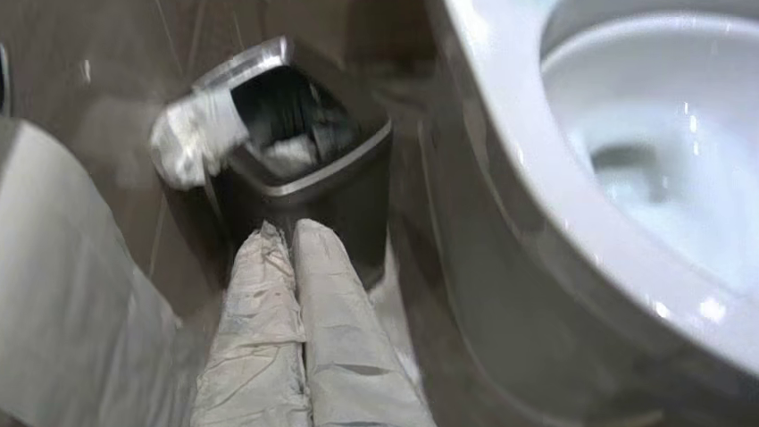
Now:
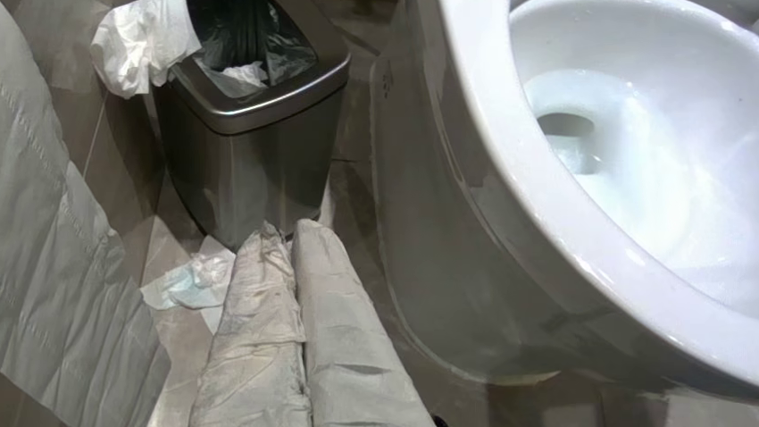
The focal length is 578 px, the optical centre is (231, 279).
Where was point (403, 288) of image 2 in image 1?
[479, 338]
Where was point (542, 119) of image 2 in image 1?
[597, 154]
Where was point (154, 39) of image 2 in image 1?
[205, 132]
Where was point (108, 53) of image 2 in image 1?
[165, 150]
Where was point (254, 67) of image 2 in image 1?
[302, 139]
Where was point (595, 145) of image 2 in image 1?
[660, 173]
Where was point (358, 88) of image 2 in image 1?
[407, 144]
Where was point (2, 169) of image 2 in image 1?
[75, 285]
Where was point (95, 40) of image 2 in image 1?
[152, 141]
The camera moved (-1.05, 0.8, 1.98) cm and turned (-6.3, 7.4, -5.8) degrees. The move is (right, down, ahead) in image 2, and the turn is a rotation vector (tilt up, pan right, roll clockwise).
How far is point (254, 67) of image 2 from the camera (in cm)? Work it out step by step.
Same point in image 1: (302, 139)
Lens distortion: small
With the camera's turn undone = (302, 139) rotated by (6.3, -7.4, 5.8) degrees = (245, 76)
Disparity in x = 245 - 254 = -9 px, too small to triangulate
Depth ≈ 75.1 cm
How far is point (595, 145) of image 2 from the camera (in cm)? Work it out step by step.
Same point in image 1: (660, 173)
Lens distortion: too large to triangulate
Depth ≈ 61.6 cm
